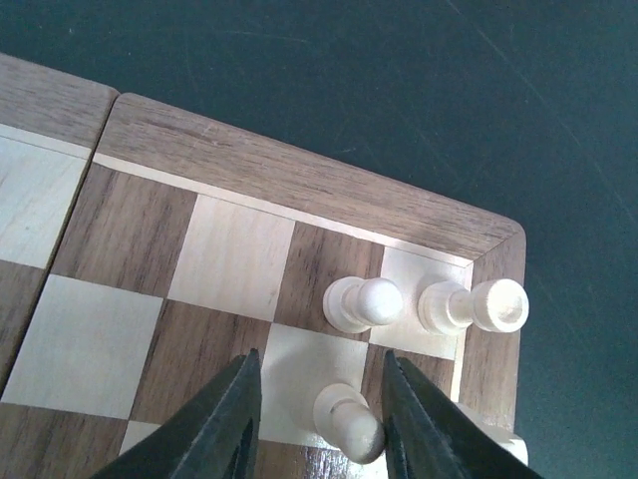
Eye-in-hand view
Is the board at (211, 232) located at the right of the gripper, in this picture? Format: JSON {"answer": false}
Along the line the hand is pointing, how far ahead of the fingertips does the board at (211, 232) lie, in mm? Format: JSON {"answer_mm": 28}
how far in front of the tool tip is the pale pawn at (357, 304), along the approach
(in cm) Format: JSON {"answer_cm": 0.8}
